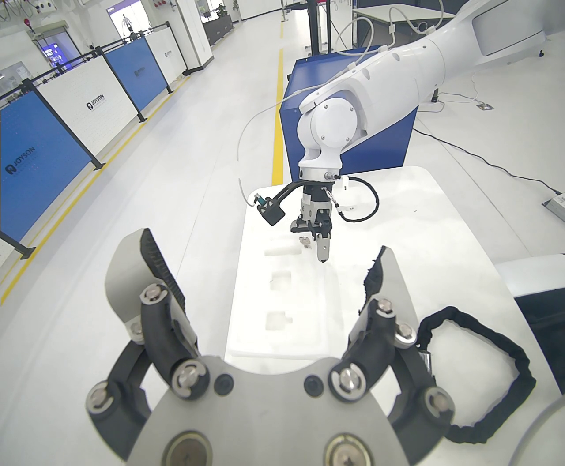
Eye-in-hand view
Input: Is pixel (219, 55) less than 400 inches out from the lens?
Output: yes
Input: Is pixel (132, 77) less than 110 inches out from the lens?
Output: no
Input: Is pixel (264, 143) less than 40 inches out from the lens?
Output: no
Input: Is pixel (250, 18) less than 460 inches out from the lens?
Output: yes
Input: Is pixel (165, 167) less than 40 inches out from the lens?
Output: no
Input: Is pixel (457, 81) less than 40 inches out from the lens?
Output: no
